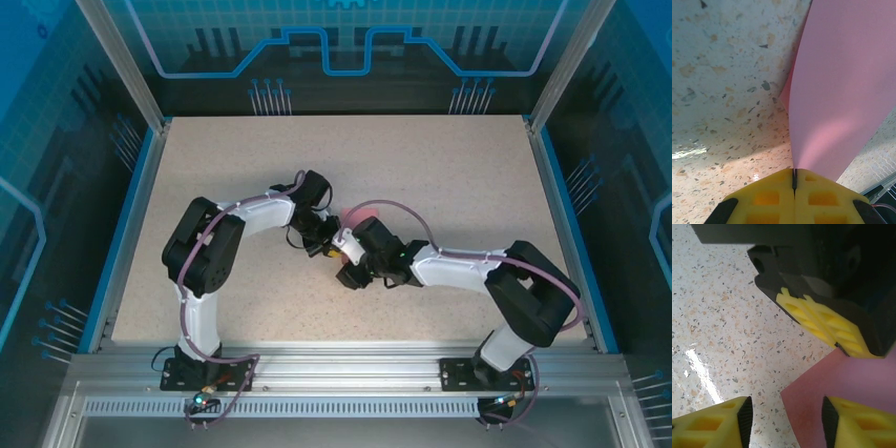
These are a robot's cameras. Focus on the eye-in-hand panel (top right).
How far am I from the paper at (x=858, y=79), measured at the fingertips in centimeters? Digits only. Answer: 6.3
